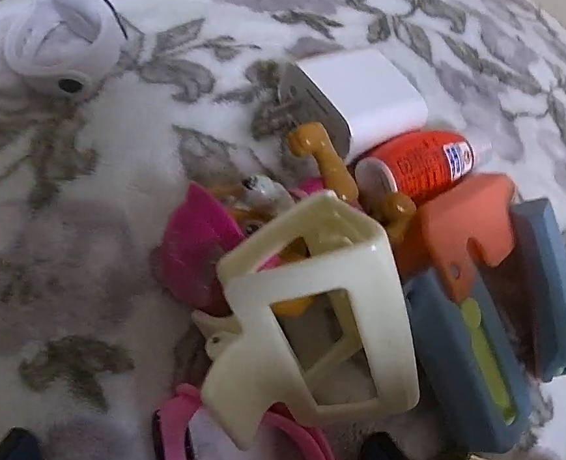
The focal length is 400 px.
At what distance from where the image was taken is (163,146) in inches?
5.44

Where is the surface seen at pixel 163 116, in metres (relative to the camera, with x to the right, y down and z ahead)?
(-0.043, -0.045, 0.144)

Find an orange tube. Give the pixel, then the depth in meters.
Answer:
(417, 163), 0.136 meters

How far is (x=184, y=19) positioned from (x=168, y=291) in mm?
135

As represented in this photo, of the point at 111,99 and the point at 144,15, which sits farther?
the point at 144,15

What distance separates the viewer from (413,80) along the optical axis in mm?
188

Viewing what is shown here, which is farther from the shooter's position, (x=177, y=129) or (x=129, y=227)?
(x=177, y=129)

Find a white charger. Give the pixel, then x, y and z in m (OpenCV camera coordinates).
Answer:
(363, 98), at (0.030, -0.047, 0.136)

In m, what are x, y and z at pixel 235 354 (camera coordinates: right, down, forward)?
(-0.010, 0.026, 0.080)

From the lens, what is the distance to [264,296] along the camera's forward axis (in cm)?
7.7

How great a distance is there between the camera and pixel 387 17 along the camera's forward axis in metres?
0.209

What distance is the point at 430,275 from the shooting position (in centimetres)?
11.4

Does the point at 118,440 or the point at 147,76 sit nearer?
the point at 118,440

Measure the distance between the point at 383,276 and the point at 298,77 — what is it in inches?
3.66

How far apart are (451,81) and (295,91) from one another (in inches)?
4.19

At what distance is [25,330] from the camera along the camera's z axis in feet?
0.331

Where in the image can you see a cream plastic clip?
[320,326]

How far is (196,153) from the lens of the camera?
0.459 ft

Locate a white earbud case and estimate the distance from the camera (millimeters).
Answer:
[64, 40], 155 millimeters

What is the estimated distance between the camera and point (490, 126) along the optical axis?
0.190 meters

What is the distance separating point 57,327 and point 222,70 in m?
0.120
